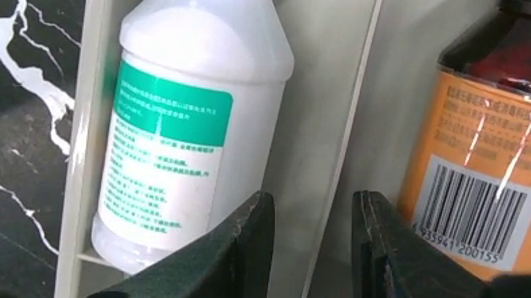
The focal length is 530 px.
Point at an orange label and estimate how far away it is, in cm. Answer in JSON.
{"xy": [496, 157], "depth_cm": 12.5}
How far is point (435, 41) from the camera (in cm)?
16.3
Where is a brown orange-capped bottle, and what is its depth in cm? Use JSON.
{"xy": [518, 103], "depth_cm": 12.2}
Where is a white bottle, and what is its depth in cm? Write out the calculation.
Position in the image: (206, 58)
Edges: (120, 71), (280, 94)
Apparent span = sqrt((280 - 120)^2 + (94 - 71)^2) = 162 px
True span: about 4.0 cm
Depth = focal length * true span / apparent span = 530 * 4.0 / 162 = 13.1 cm
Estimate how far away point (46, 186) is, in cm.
18.4
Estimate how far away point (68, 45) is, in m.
0.170
